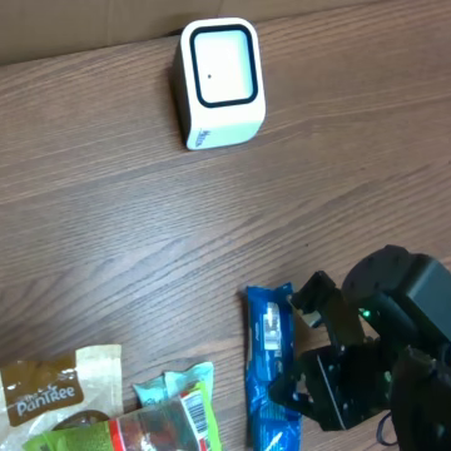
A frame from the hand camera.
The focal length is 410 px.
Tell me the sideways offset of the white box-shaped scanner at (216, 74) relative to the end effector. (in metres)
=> 0.049 right
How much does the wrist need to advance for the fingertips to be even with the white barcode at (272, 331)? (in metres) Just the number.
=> 0.276
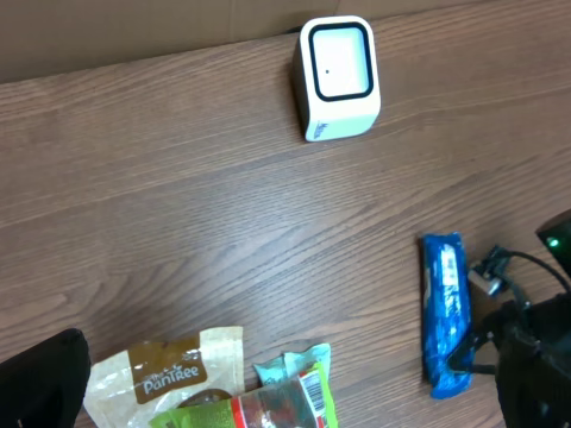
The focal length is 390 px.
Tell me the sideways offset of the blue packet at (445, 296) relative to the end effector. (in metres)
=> 0.183 right
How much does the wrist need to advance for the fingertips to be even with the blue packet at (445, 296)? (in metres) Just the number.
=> 0.290
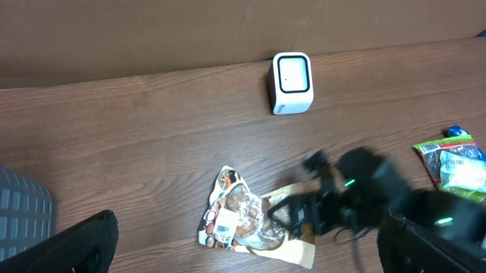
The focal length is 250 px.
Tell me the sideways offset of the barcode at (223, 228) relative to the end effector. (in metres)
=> 0.042 left
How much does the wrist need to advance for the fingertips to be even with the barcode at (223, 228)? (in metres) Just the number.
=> 0.282
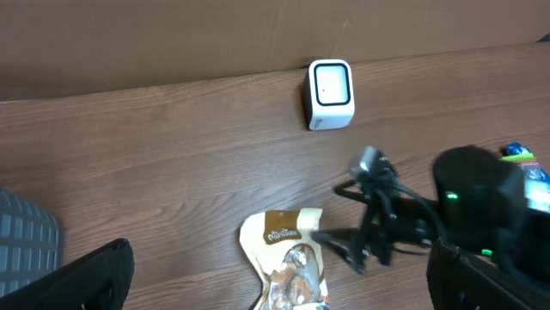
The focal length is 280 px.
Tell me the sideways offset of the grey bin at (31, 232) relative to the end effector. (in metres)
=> 0.321 left
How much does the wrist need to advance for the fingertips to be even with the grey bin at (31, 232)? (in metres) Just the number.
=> 0.207
